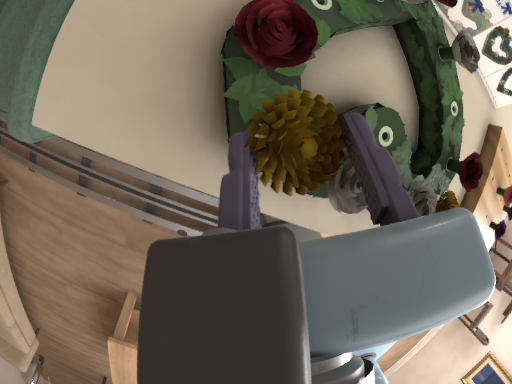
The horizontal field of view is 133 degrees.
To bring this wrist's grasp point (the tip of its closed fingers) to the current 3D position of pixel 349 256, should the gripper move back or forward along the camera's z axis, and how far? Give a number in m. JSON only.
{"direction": "back", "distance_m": 0.065}

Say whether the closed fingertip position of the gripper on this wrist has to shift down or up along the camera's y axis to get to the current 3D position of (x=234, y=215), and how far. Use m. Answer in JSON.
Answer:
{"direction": "down", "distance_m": 0.036}

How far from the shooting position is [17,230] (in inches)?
35.09

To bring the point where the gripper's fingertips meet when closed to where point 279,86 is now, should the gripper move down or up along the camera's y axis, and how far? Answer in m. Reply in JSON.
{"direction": "up", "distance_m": 0.056}

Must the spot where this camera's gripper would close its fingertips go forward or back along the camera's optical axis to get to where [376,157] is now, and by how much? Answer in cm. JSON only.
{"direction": "back", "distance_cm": 3.5}

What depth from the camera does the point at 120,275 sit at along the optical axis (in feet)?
3.732

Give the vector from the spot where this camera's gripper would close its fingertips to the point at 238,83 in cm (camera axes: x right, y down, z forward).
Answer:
(-1.3, -5.5, 3.8)

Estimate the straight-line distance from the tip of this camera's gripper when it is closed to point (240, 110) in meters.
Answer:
0.059

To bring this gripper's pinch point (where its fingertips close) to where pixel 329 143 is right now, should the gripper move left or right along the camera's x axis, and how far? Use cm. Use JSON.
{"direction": "right", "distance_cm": 3.4}

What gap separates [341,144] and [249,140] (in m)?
0.044

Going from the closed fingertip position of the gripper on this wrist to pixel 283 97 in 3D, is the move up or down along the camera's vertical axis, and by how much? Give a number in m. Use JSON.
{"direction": "up", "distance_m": 0.018}

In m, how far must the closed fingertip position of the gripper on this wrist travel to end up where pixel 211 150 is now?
0.108

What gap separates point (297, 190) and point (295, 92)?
0.166 feet

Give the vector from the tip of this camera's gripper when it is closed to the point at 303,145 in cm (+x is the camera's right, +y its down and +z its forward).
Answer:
(2.2, 0.7, -2.1)

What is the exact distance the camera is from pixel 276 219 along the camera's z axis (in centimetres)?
100.5

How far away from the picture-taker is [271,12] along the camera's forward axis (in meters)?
0.104

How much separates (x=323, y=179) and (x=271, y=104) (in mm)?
44

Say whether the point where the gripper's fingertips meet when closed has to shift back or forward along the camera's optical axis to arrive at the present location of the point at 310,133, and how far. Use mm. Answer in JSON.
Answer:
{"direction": "back", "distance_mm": 21}

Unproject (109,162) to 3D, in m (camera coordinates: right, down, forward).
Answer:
(-0.692, -0.139, 0.881)

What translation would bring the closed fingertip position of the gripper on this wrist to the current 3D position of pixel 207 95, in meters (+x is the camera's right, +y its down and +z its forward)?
(-0.046, -0.065, 0.079)
